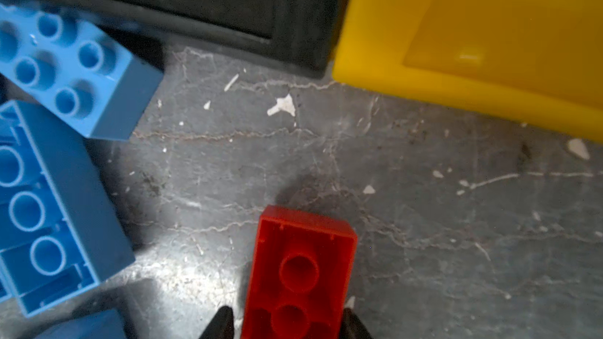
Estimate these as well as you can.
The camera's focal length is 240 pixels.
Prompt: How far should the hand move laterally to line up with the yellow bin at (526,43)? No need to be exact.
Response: right: 5 centimeters

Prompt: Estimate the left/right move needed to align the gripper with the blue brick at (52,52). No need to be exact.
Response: left: 8 centimeters

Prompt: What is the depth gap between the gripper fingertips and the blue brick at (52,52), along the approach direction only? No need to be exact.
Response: approximately 3 centimeters

